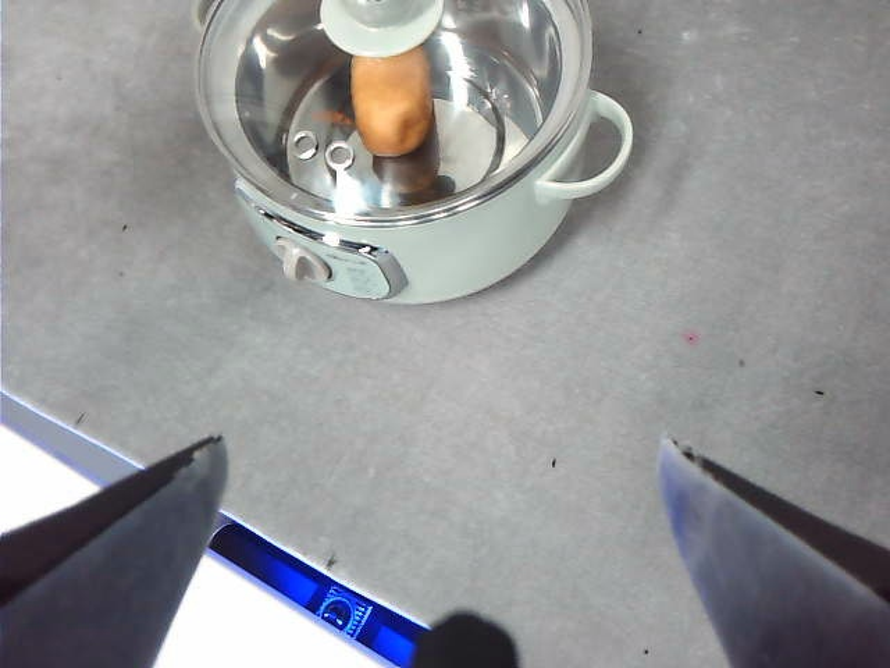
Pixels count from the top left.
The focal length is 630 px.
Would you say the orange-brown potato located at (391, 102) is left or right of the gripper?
left
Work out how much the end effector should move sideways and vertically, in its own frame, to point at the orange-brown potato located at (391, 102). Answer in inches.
Move 1.6 inches to the left and 2.5 inches up.
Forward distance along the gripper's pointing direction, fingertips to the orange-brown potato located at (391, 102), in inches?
12.1 inches.
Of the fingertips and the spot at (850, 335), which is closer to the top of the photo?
The spot at (850, 335) is closer to the top edge than the fingertips.
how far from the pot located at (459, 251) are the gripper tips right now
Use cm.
26.1 centimetres, roughly.
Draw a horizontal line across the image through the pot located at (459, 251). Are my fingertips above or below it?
The fingertips appear below the pot located at (459, 251) in the image.
